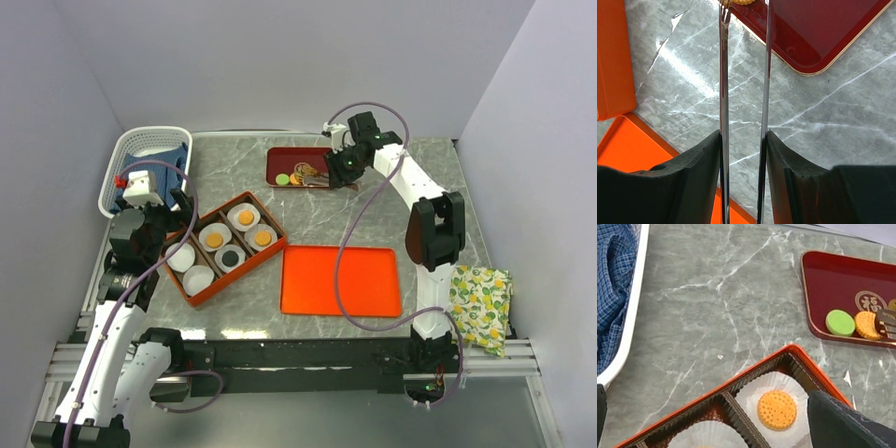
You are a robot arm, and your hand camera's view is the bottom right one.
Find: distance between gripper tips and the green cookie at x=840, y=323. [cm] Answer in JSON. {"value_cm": 42.0}
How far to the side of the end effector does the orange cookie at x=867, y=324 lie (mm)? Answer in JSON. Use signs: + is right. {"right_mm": 219}
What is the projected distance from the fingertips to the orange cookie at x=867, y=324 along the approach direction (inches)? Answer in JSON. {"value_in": 11.5}
